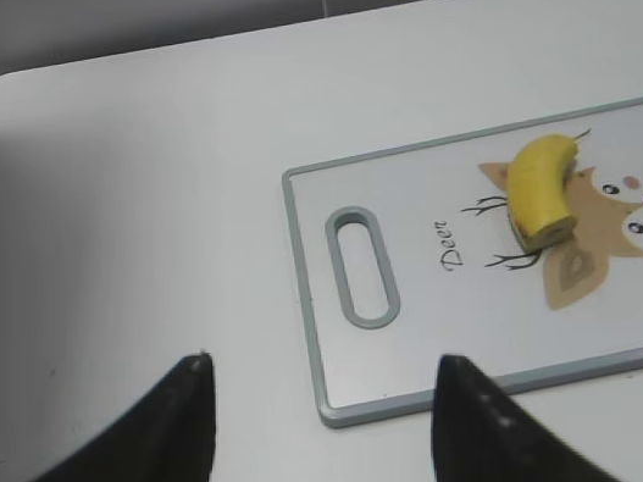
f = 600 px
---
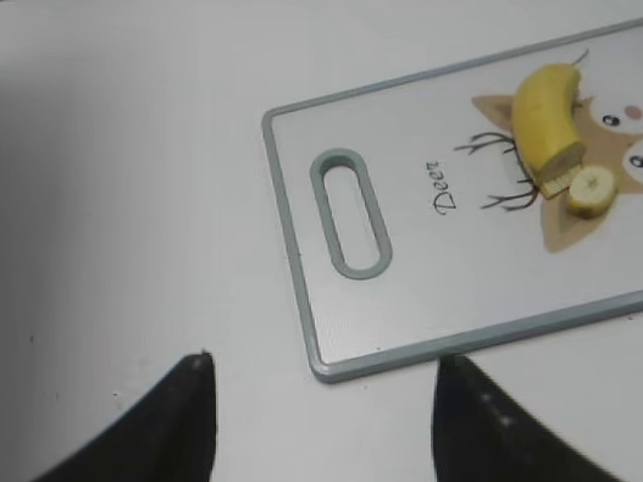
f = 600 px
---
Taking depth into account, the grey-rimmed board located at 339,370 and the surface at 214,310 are 0.09 m apart.
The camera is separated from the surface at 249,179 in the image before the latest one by 0.49 m.
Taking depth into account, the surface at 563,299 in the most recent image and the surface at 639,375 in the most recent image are 0.05 m apart.
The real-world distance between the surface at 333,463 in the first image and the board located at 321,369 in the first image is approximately 0.06 m.
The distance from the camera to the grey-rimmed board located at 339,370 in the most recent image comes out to 0.33 m.
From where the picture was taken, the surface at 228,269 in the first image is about 0.44 m away.
